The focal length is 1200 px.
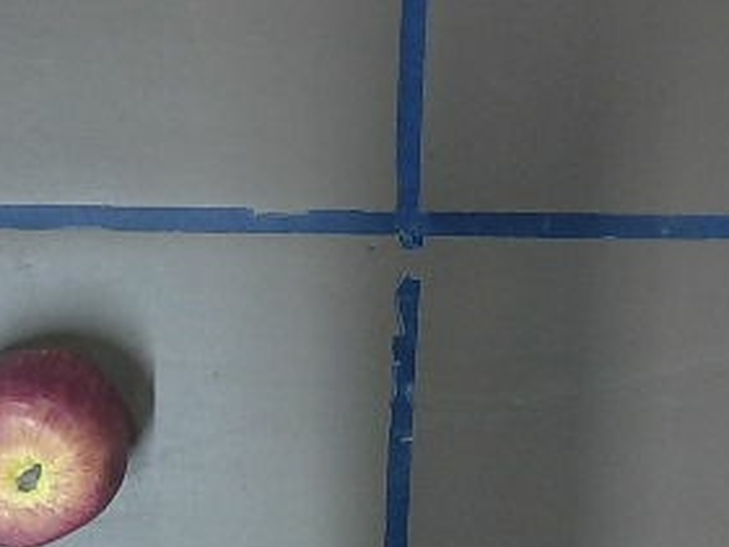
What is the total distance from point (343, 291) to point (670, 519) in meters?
0.173

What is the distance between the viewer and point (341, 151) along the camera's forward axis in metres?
0.490

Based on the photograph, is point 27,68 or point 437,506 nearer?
point 27,68

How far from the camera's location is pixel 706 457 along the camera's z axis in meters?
0.521

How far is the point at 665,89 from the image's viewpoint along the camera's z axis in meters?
0.498

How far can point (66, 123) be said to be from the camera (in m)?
0.479

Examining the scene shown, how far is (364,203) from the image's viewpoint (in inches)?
19.45

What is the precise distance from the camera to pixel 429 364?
50.6cm

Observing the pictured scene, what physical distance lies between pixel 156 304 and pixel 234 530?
0.104 m

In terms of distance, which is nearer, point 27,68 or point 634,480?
point 27,68

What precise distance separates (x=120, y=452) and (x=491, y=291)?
0.165 meters

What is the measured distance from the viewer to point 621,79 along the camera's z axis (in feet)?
1.626

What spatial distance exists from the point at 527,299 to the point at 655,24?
117 mm

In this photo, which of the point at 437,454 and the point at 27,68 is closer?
the point at 27,68

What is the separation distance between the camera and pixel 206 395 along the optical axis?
500 millimetres

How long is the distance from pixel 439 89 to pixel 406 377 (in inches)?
4.62

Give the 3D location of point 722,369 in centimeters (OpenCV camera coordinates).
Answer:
(14.9, 4.1, 51.6)

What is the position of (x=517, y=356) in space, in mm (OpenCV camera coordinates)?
(63, 35, 508)

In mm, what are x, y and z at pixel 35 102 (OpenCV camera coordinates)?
(-131, -68, 477)

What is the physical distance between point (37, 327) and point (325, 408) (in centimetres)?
12.5

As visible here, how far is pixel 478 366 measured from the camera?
50.8 centimetres
